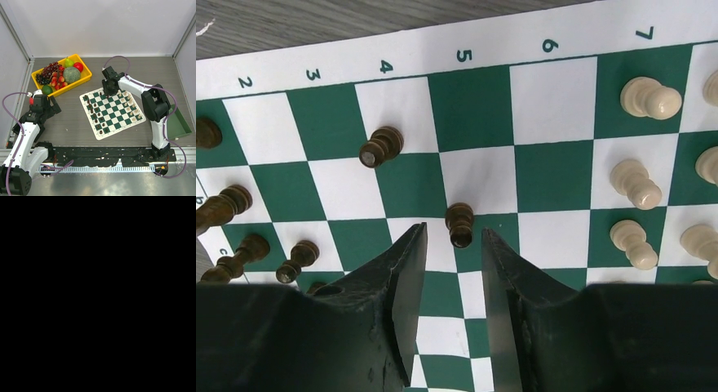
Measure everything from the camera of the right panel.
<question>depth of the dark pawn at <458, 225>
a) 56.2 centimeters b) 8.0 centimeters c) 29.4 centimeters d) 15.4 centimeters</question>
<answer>d</answer>
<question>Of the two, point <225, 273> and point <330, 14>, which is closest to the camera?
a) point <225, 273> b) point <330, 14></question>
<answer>b</answer>
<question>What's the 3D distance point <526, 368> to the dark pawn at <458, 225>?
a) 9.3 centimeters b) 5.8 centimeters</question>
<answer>a</answer>
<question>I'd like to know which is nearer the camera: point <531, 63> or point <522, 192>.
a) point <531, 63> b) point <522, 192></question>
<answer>a</answer>
